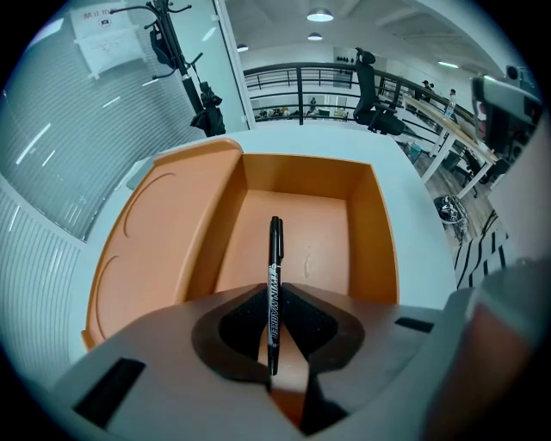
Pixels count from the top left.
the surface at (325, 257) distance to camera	12.2 cm
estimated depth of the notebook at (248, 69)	can't see any notebook
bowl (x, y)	can't see any bowl
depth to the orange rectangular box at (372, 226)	9.4 cm
